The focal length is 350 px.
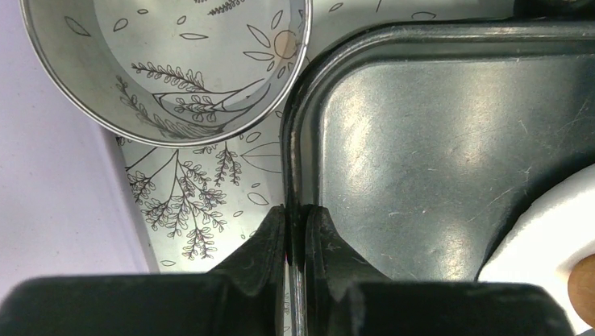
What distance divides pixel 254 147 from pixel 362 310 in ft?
0.377

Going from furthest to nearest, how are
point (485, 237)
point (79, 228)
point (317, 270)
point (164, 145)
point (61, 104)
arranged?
point (485, 237) > point (79, 228) > point (61, 104) > point (164, 145) > point (317, 270)

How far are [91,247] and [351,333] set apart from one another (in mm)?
154

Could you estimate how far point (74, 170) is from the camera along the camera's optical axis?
13.6cm

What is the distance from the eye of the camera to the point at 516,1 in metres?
0.119

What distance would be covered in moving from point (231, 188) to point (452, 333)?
0.413 ft

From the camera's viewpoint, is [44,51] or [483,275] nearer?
[44,51]

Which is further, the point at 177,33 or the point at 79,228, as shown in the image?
the point at 79,228

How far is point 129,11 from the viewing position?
117 mm

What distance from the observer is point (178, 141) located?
108 mm

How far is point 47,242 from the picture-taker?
14.7 cm

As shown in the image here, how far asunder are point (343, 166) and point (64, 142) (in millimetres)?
109

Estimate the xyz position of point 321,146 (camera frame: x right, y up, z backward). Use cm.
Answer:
(1.0, 0.9, -14.3)

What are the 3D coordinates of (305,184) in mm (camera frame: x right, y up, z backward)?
(3, -7, -144)

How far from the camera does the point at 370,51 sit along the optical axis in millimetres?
126

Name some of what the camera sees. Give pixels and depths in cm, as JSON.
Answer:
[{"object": "black tray", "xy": [294, 135], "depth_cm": 13.0}]

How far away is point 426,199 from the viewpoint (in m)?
0.159

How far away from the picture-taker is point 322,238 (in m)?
0.100
